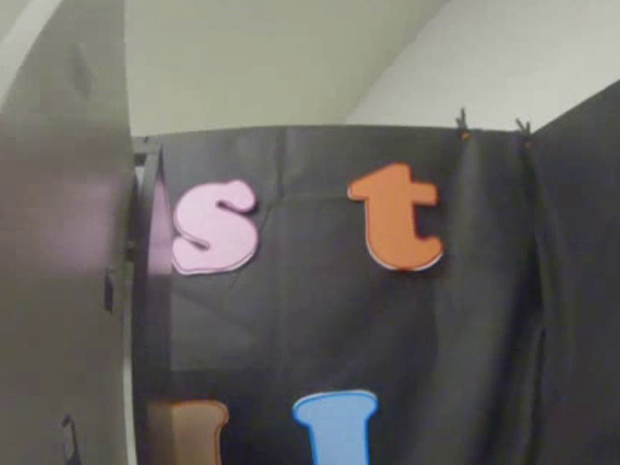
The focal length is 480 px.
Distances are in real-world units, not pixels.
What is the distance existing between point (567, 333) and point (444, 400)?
279 millimetres

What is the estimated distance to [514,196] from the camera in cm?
96.3

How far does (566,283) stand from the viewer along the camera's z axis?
820 millimetres

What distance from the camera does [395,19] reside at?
1814 mm

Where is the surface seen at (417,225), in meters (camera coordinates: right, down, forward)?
(0.216, -0.020, 0.969)

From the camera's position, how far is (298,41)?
1.959m

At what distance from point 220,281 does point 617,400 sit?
770mm

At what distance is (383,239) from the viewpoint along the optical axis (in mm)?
955

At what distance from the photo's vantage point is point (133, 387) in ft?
1.372

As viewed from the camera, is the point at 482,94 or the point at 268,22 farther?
the point at 268,22

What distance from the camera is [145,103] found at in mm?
2270

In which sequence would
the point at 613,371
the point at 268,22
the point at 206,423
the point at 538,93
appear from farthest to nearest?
the point at 268,22, the point at 538,93, the point at 206,423, the point at 613,371

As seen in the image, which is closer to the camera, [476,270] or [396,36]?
[476,270]

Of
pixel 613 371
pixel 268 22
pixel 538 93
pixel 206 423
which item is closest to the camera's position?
pixel 613 371

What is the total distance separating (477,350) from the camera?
0.840m

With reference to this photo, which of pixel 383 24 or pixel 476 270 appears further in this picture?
pixel 383 24

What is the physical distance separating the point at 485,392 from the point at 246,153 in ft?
2.460

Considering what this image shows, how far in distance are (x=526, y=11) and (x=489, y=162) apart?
0.648m

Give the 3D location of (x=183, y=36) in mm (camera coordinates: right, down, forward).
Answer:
(-545, -985, 1861)

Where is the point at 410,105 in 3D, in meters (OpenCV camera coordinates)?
(0.368, -0.581, 1.798)

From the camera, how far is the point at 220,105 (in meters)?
2.364

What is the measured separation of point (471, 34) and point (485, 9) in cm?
11.9

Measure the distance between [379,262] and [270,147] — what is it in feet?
1.247
